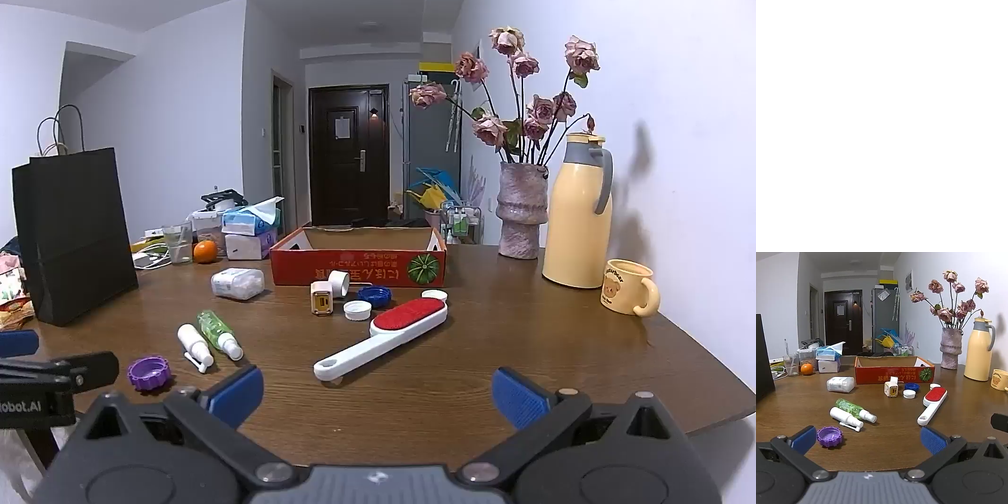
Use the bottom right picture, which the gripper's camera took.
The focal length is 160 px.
Where along the depth axis is the brown wooden table at (891, 446), counting from the camera in centimeters? -> 31.2
Please determine whether the yellow jug at (978, 350) is closer to the camera than the white tub at (840, 384). Write 1 for yes and 0 for no. -> 0
Can you measure point (795, 478) to the white tub at (840, 384) in centimeters? -> 51.2
the depth at the white spray bottle at (845, 417) in centimeters? -> 37.1
How far away does the white-and-red lint brush at (932, 404) sit from the point where this was shot in centimeters? -> 44.3
Which is the more distant of the yellow mug at (1002, 380) and point (795, 478)? -> yellow mug at (1002, 380)
